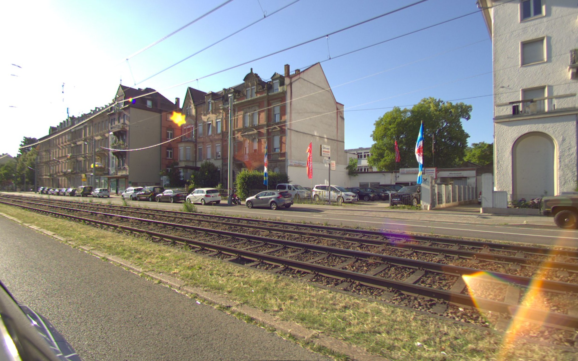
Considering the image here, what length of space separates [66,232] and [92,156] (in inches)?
2505

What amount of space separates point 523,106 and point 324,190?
1650 centimetres

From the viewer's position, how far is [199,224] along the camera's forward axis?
1191 cm

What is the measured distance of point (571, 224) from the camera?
1237 cm

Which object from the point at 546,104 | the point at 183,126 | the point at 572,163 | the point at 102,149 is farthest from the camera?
the point at 102,149

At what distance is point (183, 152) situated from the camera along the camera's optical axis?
159ft

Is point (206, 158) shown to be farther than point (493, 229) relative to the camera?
Yes

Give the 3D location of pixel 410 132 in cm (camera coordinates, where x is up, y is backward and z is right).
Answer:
(805, -5243, 2201)

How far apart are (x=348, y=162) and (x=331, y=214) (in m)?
29.0

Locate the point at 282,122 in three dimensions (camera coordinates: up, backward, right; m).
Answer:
(6.71, -36.60, -0.28)

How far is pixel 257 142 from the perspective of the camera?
128 ft

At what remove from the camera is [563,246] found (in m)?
7.21

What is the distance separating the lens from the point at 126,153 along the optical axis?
5158 centimetres

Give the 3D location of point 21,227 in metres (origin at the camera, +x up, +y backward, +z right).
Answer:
(-1.63, -10.50, -9.19)

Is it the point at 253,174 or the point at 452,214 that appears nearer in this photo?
the point at 452,214

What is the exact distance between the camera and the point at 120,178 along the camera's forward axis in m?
53.0

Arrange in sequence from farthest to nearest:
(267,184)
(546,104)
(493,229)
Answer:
(267,184) > (546,104) > (493,229)

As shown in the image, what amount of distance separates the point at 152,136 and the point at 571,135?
5509cm

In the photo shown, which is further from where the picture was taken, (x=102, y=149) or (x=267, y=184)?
(x=102, y=149)

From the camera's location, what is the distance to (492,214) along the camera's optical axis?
17.3 metres

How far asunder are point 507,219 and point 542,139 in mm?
7056

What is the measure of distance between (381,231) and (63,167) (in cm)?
8957

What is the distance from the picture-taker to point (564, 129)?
57.0ft
